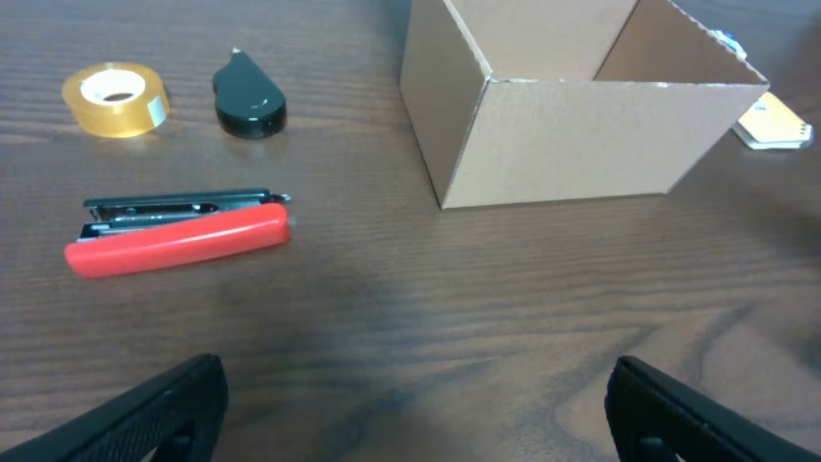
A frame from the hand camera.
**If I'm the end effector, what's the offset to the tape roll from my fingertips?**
Left 0.194 m, up 0.032 m, forward 0.208 m

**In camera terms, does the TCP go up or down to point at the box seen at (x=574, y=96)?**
Up

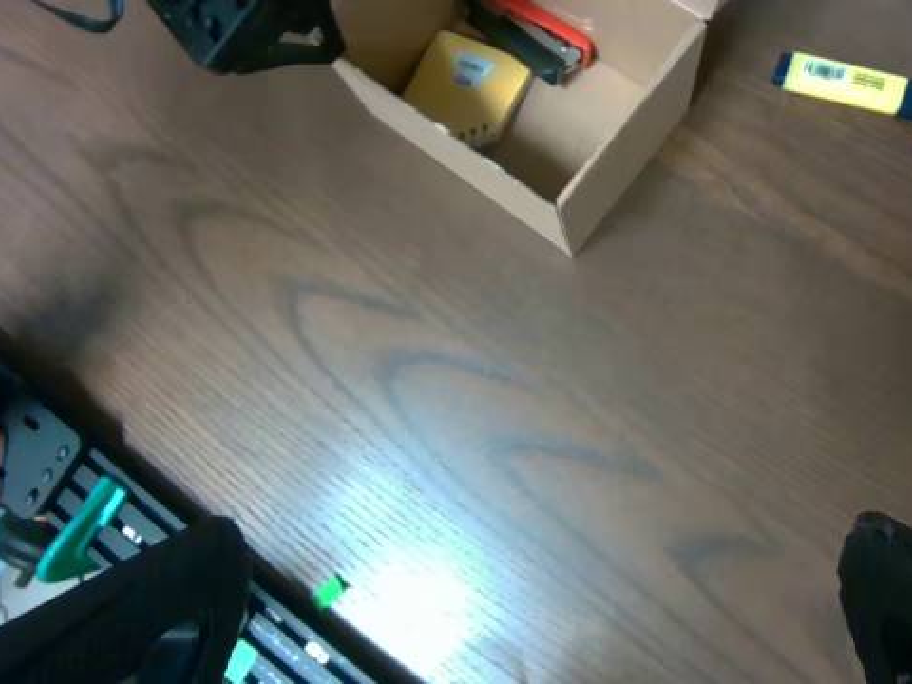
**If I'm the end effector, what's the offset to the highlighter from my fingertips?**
Right 0.240 m, up 0.049 m, forward 0.358 m

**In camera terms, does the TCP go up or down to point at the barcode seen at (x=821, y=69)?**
Up

